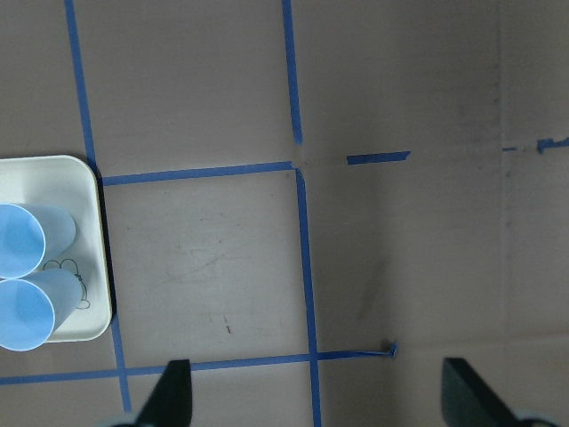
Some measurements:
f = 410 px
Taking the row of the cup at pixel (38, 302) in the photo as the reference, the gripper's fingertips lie below it.
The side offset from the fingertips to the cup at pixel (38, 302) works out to 29.0cm left.
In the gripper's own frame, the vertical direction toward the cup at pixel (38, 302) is down.
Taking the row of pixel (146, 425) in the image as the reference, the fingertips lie above it.
